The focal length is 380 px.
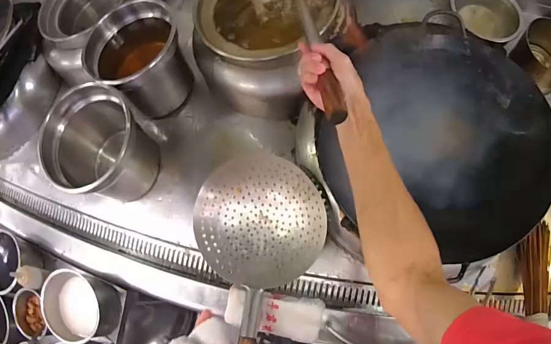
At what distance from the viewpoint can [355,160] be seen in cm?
46.0

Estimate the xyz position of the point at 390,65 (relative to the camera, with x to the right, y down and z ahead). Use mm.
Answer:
(227, -207, 699)

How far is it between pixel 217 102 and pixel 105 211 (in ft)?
1.29

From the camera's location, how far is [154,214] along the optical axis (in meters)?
0.86

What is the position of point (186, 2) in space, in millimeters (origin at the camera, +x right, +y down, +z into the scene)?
(-277, -499, 1029)

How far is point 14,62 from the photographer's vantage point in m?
0.86

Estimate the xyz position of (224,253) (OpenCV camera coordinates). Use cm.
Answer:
(-10.2, 16.5, 74.0)

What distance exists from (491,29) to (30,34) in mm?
1265

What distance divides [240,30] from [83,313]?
658 millimetres

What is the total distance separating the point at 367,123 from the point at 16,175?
994 mm

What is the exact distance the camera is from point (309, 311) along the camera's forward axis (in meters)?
0.65

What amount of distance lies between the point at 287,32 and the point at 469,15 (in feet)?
1.66

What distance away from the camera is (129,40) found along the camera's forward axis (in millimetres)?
827

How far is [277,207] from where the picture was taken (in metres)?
0.76

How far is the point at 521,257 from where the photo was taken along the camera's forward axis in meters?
0.65

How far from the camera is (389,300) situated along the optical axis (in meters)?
0.39

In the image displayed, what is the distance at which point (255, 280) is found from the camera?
0.70m
